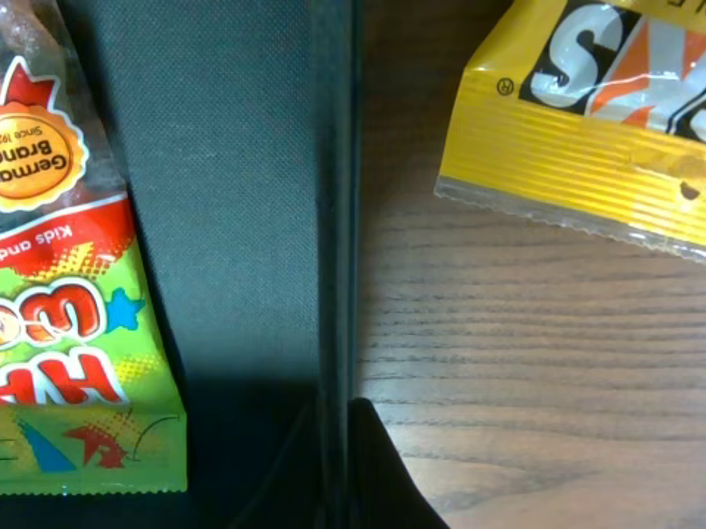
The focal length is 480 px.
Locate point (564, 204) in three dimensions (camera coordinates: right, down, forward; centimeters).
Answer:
(4.5, -1.3, 10.4)

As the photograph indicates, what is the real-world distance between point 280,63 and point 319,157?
0.023m

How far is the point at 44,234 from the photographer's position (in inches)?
4.28

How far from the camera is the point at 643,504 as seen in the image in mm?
168

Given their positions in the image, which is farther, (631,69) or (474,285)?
(474,285)

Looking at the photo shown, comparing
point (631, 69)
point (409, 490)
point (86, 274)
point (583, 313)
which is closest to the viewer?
point (409, 490)

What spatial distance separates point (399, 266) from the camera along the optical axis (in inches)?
5.26

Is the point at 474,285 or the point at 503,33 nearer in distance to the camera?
the point at 503,33

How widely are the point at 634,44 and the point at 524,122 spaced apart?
2.4 cm

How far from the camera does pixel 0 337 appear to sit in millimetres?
114

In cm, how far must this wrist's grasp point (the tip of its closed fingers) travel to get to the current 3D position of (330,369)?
4.5

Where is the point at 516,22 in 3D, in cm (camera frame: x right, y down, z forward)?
(3.2, -4.8, 9.5)

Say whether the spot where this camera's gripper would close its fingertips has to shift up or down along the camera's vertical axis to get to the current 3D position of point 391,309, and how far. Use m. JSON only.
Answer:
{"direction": "up", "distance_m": 0.021}

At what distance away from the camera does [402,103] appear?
11.7 centimetres

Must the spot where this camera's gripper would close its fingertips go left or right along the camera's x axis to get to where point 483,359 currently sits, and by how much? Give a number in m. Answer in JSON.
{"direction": "right", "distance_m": 0.044}

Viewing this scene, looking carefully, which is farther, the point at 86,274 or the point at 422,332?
the point at 422,332

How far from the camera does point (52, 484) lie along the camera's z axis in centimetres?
14.0

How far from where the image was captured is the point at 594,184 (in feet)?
0.342

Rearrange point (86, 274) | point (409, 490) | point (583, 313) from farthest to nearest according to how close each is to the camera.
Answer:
point (583, 313), point (86, 274), point (409, 490)

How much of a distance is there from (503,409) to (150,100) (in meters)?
0.135

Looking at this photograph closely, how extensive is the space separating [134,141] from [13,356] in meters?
0.064

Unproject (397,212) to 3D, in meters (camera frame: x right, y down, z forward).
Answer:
(0.012, -0.014, 0.127)

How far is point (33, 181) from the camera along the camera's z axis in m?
0.103

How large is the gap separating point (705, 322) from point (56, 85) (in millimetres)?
178

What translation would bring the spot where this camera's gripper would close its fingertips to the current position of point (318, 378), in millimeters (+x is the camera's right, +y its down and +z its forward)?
(-6, 0, 48)

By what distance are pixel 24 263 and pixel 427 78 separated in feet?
0.348

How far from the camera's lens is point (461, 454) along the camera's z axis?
160 mm
